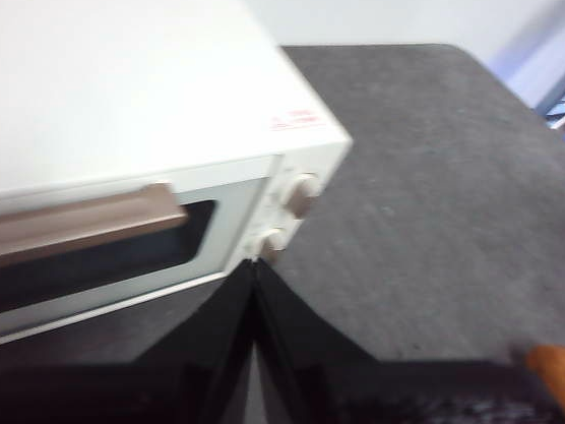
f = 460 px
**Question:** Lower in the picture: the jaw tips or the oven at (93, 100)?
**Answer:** the jaw tips

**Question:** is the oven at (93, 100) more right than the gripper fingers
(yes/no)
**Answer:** no

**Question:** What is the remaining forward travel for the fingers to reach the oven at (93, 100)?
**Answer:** around 18.6cm

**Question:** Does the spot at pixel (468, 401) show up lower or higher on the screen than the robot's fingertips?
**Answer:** lower

